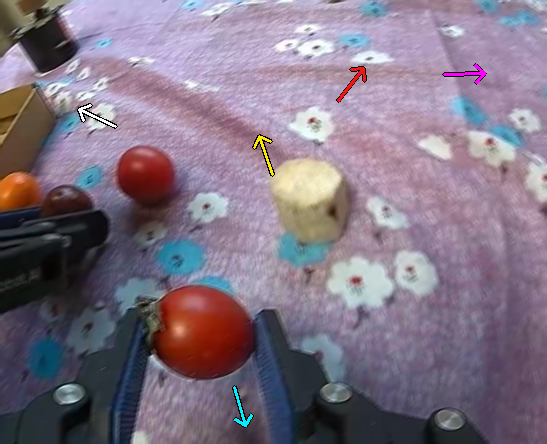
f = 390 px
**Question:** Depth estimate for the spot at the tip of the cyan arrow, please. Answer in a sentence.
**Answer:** The camera is 12.9 centimeters from the spot at the tip of the cyan arrow.

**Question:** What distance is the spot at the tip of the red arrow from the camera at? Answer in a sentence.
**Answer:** I'd say 23.4 centimeters.

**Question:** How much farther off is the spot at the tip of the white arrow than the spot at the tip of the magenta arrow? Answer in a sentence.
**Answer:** The spot at the tip of the white arrow sits 5.2 centimeters further back.

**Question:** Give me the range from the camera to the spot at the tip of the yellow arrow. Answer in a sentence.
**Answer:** That's 20.7 centimeters.

